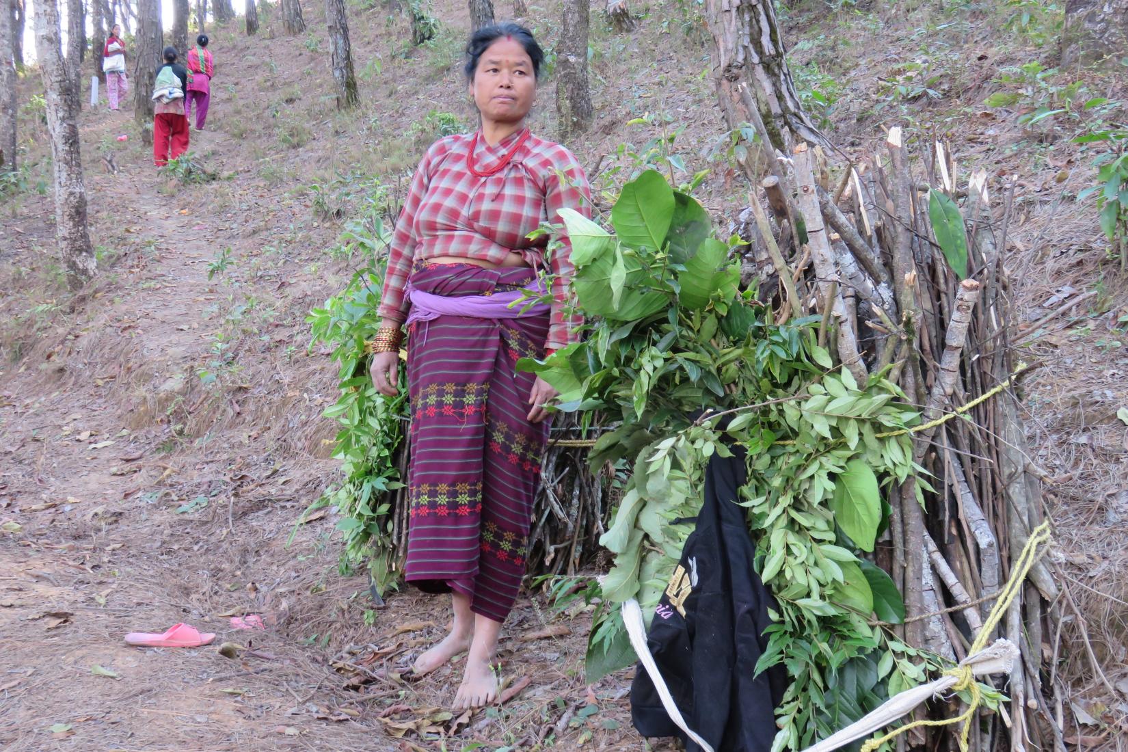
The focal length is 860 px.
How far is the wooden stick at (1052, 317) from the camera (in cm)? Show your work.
Edge pixels: (1011, 341), (1095, 289)
Physical size ≈ 42.9 cm
Size in pixels = √((1095 − 1011)² + (341 − 289)²) = 99 px
Depth = focal length × physical size / size in pixels = 860 × 42.9 / 99 = 372.7 cm
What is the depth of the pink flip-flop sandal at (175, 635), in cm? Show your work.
Edge pixels: (124, 635), (215, 635)
Physical size ≈ 31.6 cm
Size in pixels = 215 − 124 = 91 px
Depth = focal length × physical size / size in pixels = 860 × 31.6 / 91 = 298.6 cm
